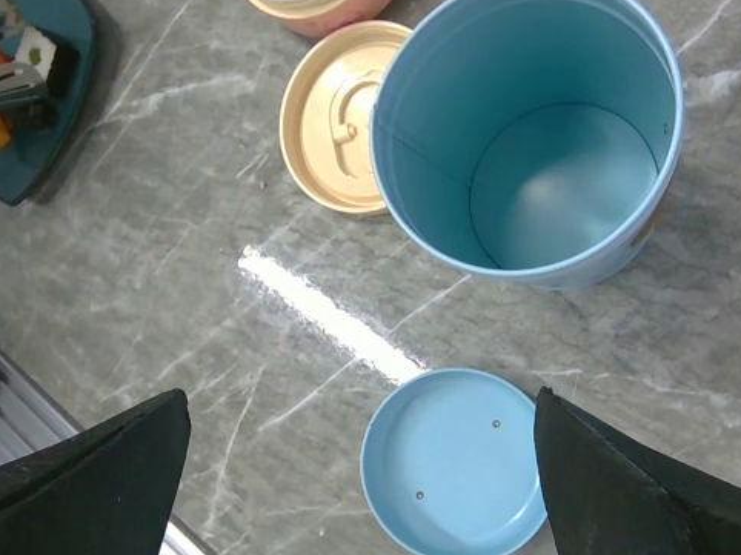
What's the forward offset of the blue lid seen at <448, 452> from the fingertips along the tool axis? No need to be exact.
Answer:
About 10 centimetres.
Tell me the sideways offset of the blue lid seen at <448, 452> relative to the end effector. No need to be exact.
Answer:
It comes to 5 centimetres to the right.
